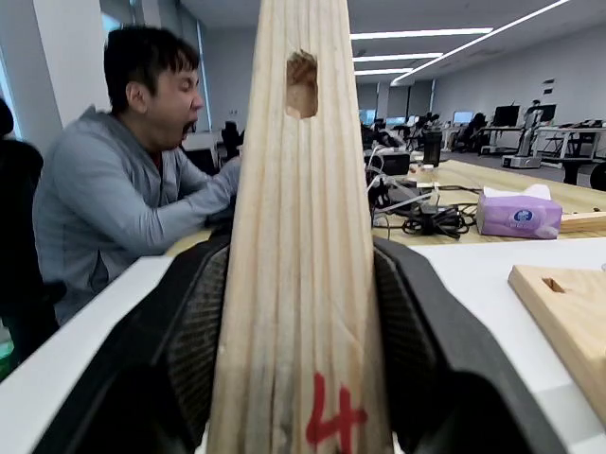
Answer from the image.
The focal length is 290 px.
From where this photo was taken, how far away is the surface at column 253, row 283?
A. 203 mm
B. 122 mm
C. 73 mm
D. 44 mm
=> C.
Estimate how far from the lens the surface at column 329, row 389 is.
A. 17 mm
B. 8 mm
C. 64 mm
D. 33 mm
=> C.
i need the depth for the surface at column 265, row 163
A. 38 mm
B. 58 mm
C. 134 mm
D. 88 mm
=> D.
depth of the surface at column 586, row 285
A. 340 mm
B. 530 mm
=> A.
